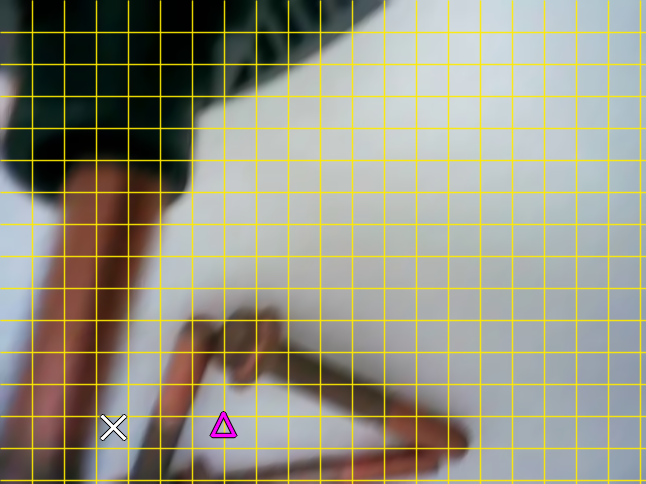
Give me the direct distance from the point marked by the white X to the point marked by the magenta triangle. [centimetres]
4.7
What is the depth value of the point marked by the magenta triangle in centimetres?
19.5
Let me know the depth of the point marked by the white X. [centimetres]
19.6
